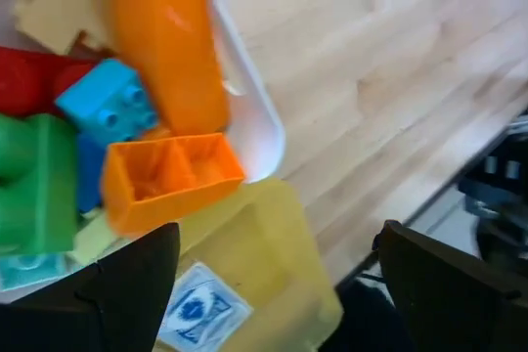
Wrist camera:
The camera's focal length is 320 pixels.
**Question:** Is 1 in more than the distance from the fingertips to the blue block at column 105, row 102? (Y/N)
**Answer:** N

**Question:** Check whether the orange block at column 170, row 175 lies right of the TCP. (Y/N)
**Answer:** N

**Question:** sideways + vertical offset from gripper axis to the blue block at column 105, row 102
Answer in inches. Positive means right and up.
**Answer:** -2.8, 1.6

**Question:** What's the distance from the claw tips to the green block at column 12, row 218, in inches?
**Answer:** 4.3

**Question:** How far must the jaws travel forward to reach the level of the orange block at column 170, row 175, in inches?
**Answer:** 2.4

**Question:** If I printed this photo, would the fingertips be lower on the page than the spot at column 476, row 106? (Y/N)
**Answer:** Y

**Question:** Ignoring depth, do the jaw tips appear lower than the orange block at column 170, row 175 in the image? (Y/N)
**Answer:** Y

